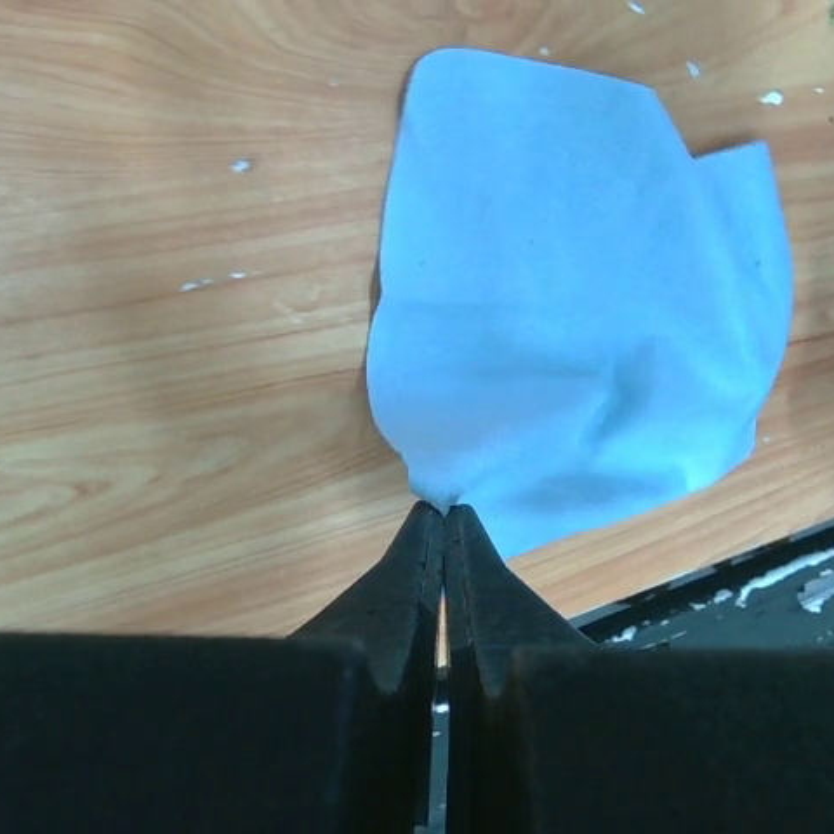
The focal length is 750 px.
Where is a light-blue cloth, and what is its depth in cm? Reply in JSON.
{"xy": [581, 325], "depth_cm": 18.8}
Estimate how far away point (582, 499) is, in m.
0.204
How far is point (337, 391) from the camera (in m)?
0.172
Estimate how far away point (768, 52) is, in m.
0.184
